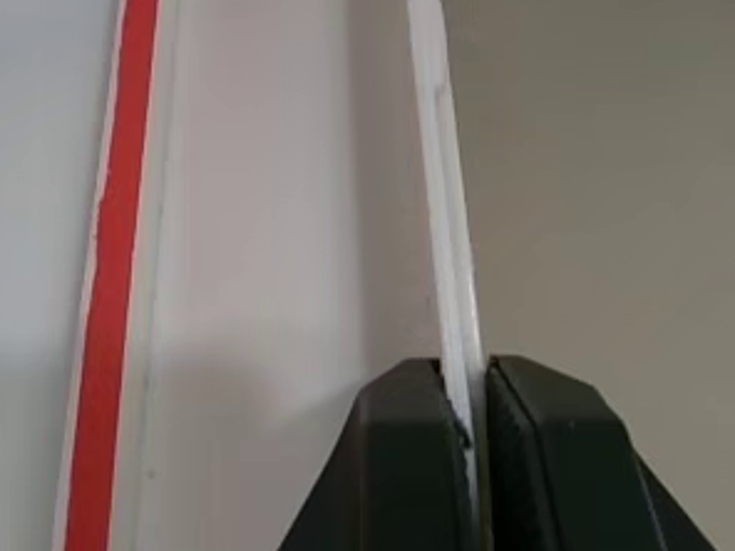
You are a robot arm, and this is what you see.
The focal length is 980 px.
* **farther of the point at [512, 443] and the point at [38, 8]:** The point at [38, 8].
* **the point at [189, 519] camera distance:** 103 mm.
* **lens-to-point at [321, 306] distance:** 117 mm.
